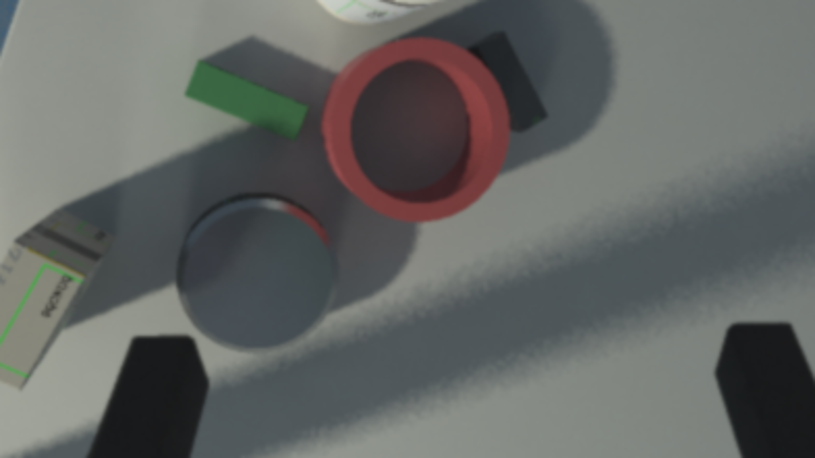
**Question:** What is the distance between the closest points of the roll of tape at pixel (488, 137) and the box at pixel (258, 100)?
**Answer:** approx. 0.9cm

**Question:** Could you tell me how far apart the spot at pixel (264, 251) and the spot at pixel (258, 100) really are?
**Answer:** approx. 8.0cm

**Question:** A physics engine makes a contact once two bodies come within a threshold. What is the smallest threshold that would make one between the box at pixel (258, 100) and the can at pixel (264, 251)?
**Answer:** approx. 3.2cm

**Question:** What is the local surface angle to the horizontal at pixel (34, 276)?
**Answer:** approx. 0°

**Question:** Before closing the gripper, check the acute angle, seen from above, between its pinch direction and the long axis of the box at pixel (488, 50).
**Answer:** approx. 61°

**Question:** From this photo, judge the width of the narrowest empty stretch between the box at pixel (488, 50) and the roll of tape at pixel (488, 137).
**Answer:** approx. 0.6cm

